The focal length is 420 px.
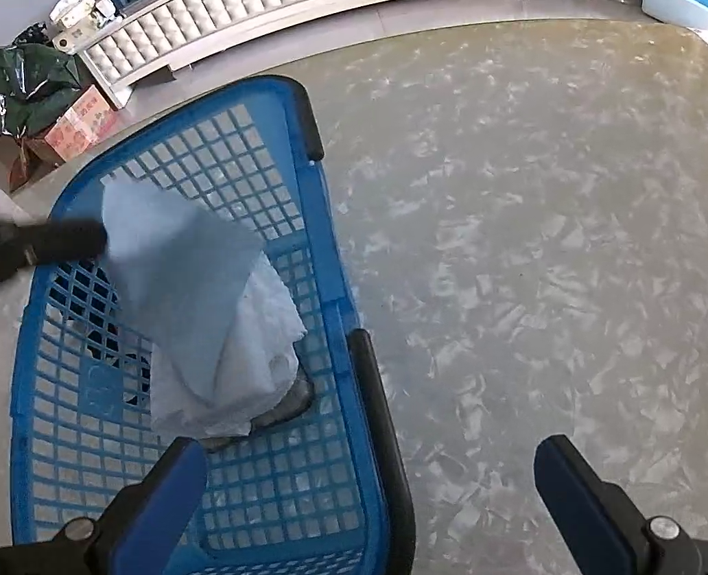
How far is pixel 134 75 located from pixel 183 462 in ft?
6.116

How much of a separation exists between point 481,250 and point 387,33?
1297 mm

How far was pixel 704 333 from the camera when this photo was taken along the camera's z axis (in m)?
0.205

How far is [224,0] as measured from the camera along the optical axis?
1.242 metres

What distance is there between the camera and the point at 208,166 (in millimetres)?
255

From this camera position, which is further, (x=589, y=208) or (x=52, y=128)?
(x=52, y=128)

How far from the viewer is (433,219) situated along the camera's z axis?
0.299 meters

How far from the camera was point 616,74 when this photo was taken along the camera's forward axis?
1.115 feet

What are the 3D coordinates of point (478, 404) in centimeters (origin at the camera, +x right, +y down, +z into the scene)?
(7.1, 6.7, 22.8)

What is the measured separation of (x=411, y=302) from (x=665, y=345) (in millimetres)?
172

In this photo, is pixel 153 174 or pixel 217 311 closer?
pixel 217 311

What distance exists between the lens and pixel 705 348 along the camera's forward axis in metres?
0.201

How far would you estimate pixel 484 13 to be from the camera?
121.6 cm

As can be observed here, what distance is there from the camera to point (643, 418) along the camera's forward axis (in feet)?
0.641

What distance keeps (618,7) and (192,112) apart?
68.97 inches

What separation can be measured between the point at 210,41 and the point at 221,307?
1606 mm

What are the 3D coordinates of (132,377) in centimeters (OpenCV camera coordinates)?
(-14.3, 5.5, 24.0)

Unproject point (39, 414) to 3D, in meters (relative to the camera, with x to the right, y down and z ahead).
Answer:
(-0.158, 0.059, 0.160)

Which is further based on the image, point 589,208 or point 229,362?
point 589,208

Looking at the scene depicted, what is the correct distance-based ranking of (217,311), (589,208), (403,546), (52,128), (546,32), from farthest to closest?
(52,128) > (546,32) > (589,208) > (217,311) > (403,546)

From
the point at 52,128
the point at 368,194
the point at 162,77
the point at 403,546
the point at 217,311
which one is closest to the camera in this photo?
the point at 403,546

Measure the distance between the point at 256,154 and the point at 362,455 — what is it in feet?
0.677

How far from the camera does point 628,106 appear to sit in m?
0.315
